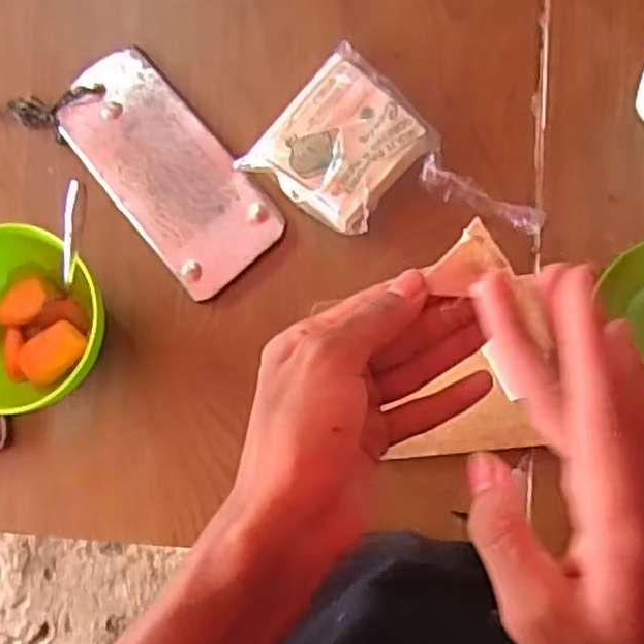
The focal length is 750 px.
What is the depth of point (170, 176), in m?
0.66
